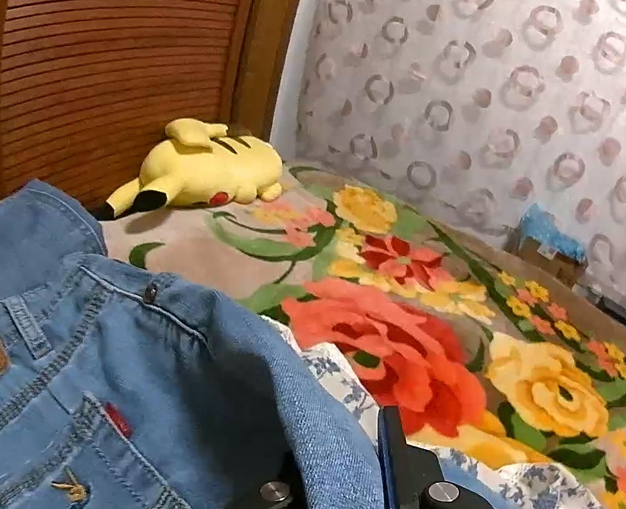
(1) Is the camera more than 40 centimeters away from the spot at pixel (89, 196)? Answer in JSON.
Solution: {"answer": true}
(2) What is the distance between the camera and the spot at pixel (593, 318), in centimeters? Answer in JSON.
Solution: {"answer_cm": 90.7}
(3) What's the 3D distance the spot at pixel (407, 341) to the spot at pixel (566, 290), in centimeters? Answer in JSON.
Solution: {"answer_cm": 66.8}
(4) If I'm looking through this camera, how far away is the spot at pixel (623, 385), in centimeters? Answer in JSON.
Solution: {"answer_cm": 67.5}
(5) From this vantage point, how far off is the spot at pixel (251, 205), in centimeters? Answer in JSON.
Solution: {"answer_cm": 95.3}
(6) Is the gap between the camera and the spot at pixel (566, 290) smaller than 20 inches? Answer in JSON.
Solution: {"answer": false}
